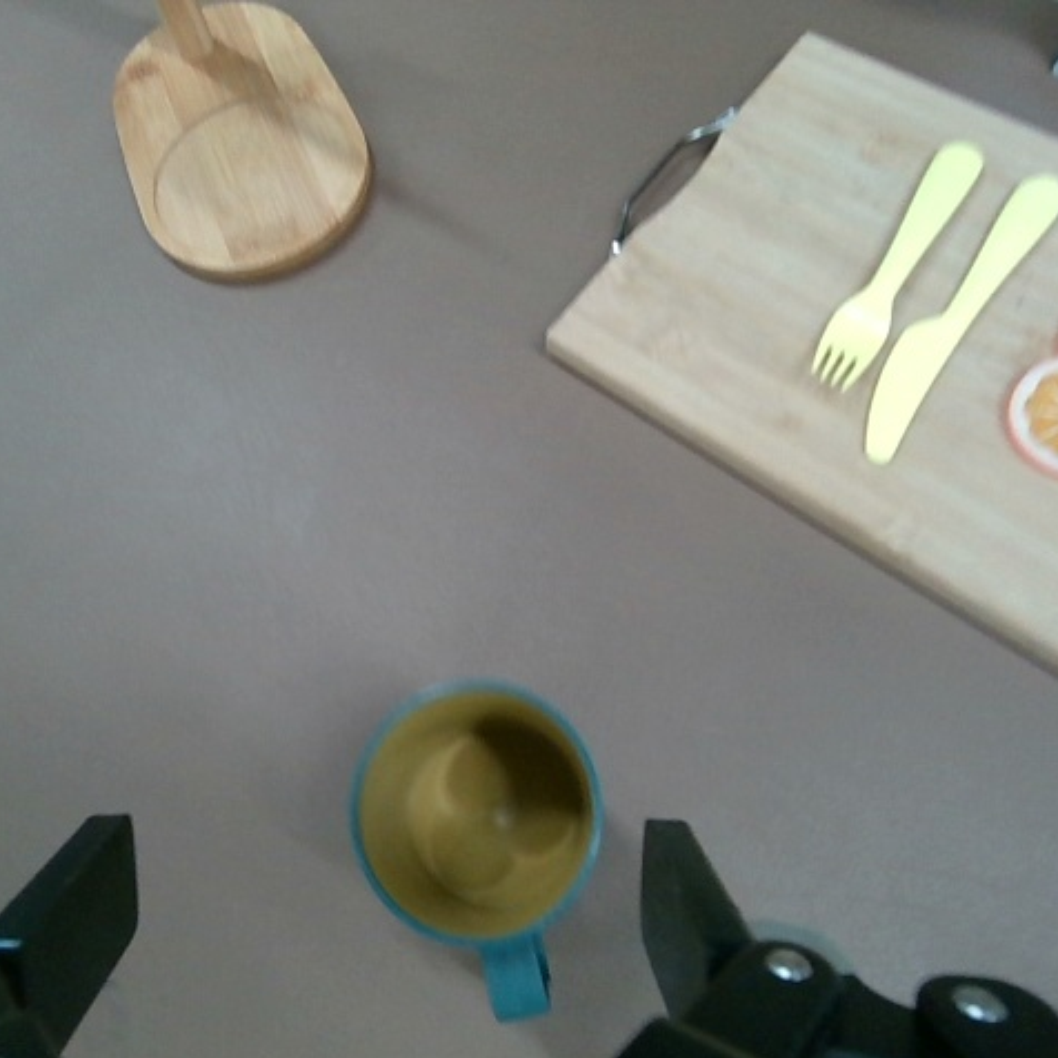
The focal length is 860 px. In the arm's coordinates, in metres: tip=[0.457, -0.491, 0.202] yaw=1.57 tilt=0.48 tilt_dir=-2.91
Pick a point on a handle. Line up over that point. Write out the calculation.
Handle: pixel (956, 165)
Going straight down, the gripper lands at: (483, 875)
Offset right in the image ≈ 0.249 m
Offset up in the image ≈ 0.323 m
Image right, in the arm's axes = (cos(yaw), sin(yaw)) = (cos(1.57), sin(1.57)) = (0.001, 1.000)
Image up, in the arm's axes = (-sin(yaw), cos(yaw)) = (-1.000, 0.001)
Move = offset right × image right + offset up × image up = 0.249 × (0.001, 1.000) + 0.323 × (-1.000, 0.001) = (-0.323, 0.249) m
New position = tip + move = (0.457, -0.491) + (-0.323, 0.249) = (0.134, -0.242) m
Length of the move = √((-0.323)² + 0.249²) = 0.408 m
Lined up already (within 0.02 m)? 0.408 ≥ 0.02, so no
